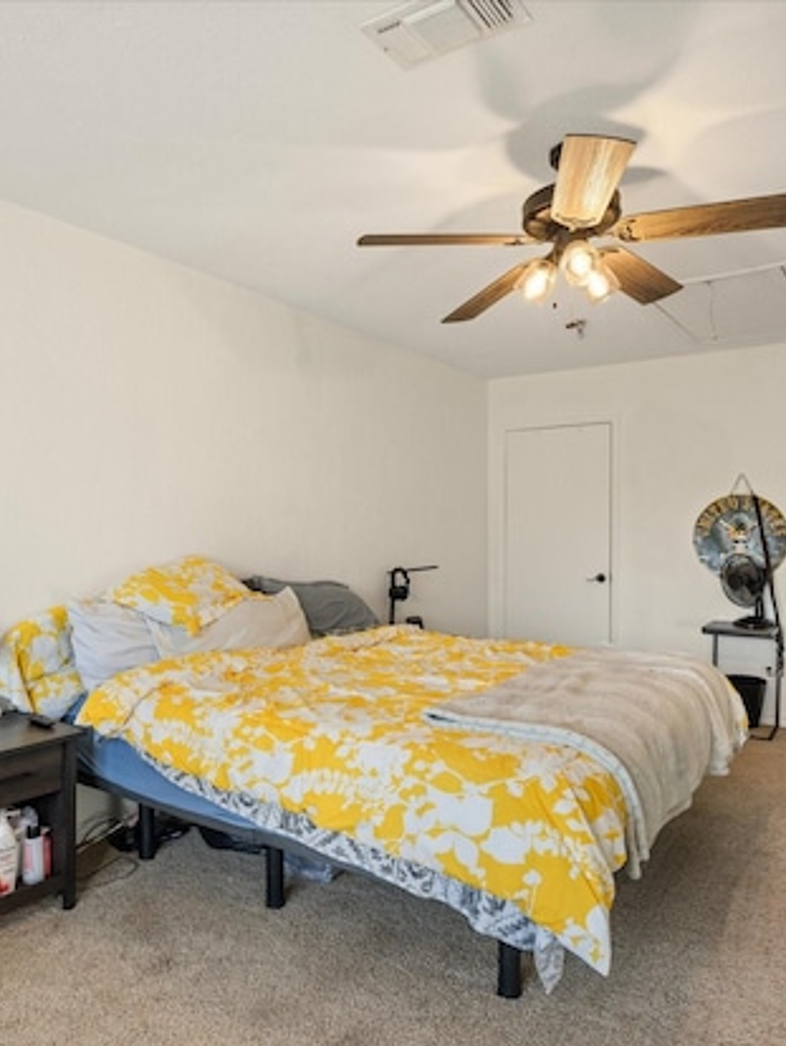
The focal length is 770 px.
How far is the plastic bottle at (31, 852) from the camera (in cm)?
247.5
